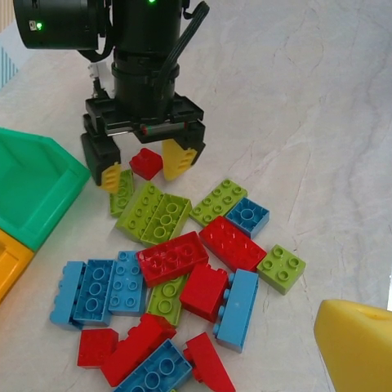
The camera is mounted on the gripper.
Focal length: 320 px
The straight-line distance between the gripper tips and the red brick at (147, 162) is 13 inches.
